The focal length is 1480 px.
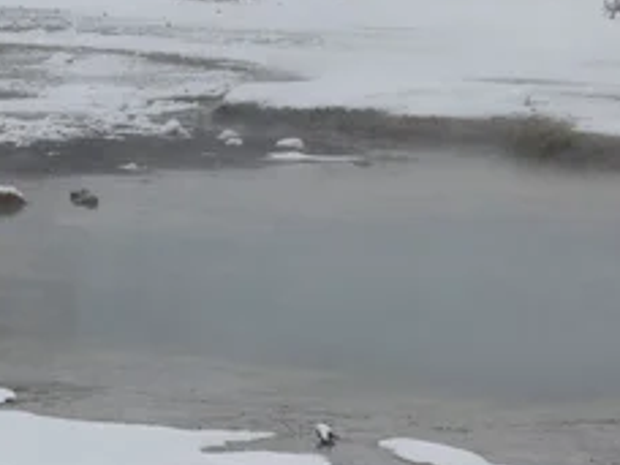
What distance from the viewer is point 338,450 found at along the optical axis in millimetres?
12457

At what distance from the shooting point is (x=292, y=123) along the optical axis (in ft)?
109

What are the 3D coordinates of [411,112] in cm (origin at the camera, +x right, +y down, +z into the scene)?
(231, -274, 3451)

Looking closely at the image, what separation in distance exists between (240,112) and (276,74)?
7111mm

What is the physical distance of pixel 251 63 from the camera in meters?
43.6

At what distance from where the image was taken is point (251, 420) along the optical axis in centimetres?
1326

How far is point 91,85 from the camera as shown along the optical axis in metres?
37.4

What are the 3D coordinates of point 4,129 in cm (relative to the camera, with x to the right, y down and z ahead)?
(-626, -213, 2994)

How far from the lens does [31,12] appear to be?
5821 cm

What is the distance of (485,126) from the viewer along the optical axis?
33517 millimetres

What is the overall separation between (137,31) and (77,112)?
20.0 metres

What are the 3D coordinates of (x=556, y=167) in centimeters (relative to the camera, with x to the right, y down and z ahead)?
(476, -128, 2978)

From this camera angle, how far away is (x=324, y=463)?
11.9 m

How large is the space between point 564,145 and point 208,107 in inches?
329

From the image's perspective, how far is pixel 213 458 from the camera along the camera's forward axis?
11.8 meters
